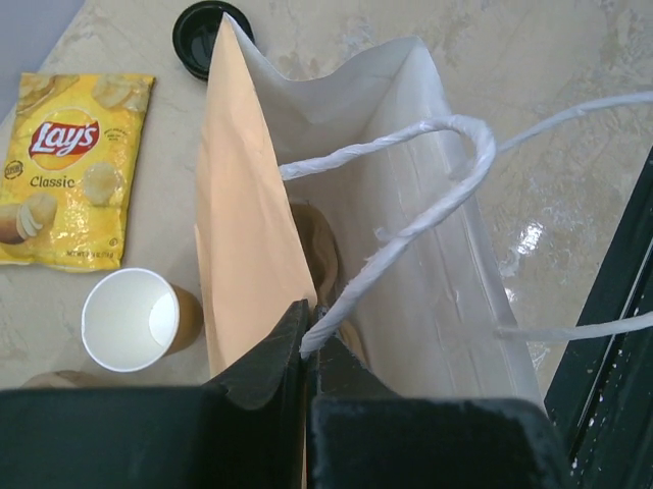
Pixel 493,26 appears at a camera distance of 18 inches.
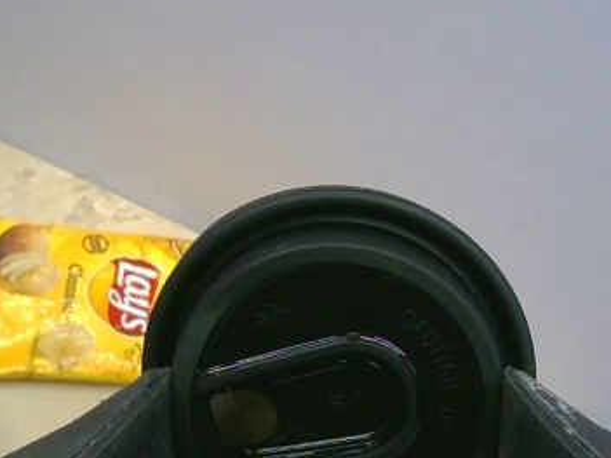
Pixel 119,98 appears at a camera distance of 26 inches.
